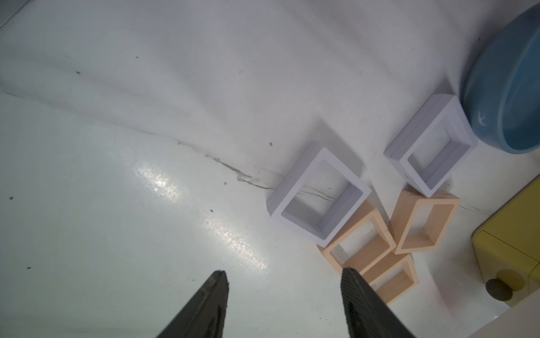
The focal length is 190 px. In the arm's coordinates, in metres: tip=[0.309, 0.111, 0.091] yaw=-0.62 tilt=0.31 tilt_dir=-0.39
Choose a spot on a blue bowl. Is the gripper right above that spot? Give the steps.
Blue bowl: pixel (501, 89)
Where the gripper would land: (250, 195)
Gap right in the image ≈ 0.189 m
Gap up in the image ≈ 0.080 m
Image right, in the arm's axes = (cos(yaw), sin(yaw)) = (cos(-0.62), sin(-0.62)) = (0.814, -0.581)
Image up, in the arm's axes = (-sin(yaw), cos(yaw)) = (0.581, 0.814)
Move = gap right × image right + gap up × image up = 0.189 × (0.814, -0.581) + 0.080 × (0.581, 0.814) = (0.200, -0.045) m
Target = tip + move = (0.309, 0.111) + (0.200, -0.045) = (0.509, 0.066) m
Length of the move = √(0.200² + (-0.045)²) = 0.205 m
Lined up (within 0.02 m)? 0.205 ≥ 0.02, so no
